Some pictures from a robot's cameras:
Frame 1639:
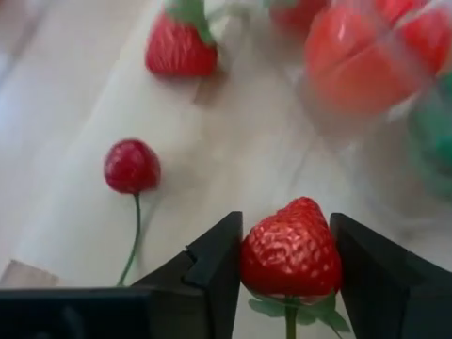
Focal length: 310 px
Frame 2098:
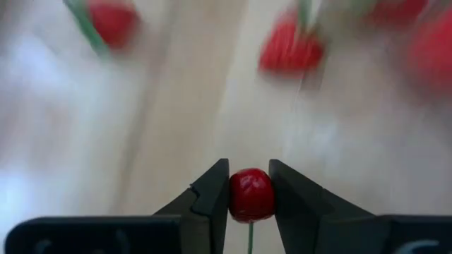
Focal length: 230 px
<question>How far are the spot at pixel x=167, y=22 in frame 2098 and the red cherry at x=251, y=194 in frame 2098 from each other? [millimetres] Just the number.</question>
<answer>126</answer>
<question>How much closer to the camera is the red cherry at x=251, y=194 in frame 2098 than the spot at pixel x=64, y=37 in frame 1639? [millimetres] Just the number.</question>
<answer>79</answer>
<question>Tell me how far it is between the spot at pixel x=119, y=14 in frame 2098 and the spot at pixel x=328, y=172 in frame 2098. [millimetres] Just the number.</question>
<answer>157</answer>
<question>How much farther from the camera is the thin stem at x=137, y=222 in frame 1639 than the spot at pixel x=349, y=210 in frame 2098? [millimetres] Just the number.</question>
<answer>83</answer>
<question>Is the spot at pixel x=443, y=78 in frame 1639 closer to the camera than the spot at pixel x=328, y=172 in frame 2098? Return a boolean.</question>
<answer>True</answer>
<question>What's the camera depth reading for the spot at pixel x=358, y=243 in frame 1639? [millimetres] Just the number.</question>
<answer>76</answer>
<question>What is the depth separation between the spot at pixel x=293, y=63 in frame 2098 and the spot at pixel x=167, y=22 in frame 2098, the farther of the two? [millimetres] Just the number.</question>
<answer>32</answer>
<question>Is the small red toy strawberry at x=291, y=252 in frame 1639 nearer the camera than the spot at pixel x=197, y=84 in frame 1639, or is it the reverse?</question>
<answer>small red toy strawberry at x=291, y=252 in frame 1639</answer>
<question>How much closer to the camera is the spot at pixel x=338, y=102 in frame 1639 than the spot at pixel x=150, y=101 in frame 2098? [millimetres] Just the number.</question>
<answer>27</answer>
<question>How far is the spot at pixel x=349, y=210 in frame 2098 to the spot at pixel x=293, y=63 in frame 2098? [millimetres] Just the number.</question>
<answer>81</answer>
